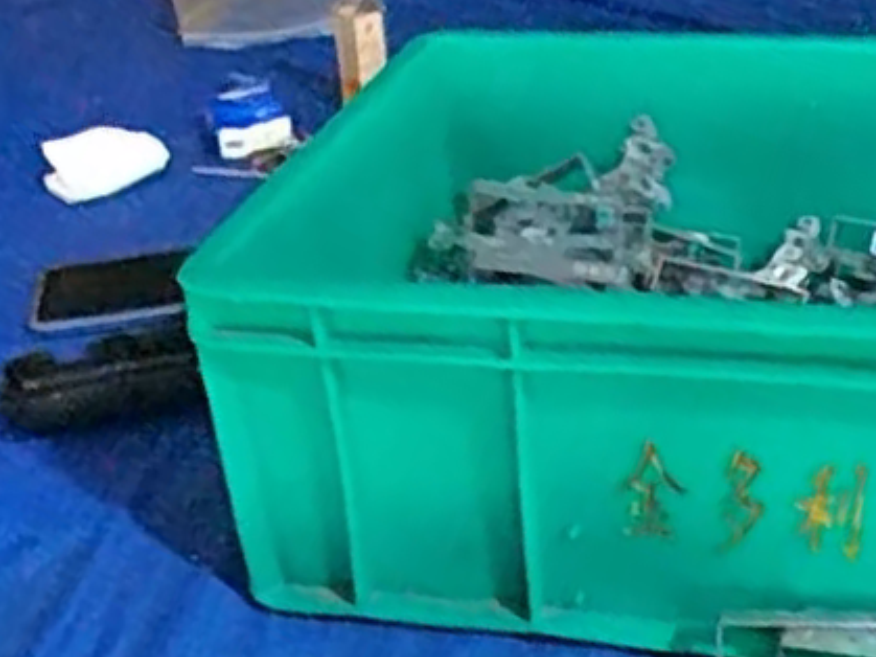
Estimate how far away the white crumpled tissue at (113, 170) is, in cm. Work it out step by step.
Edge pixels: (42, 182), (167, 147)
True size: about 8.7 cm
Size in pixels = sqrt((167 - 42)^2 + (182 - 147)^2) = 130 px
Focal length: about 1320 px
Distance = focal length * true size / size in pixels = 1320 * 8.7 / 130 = 88.3 cm
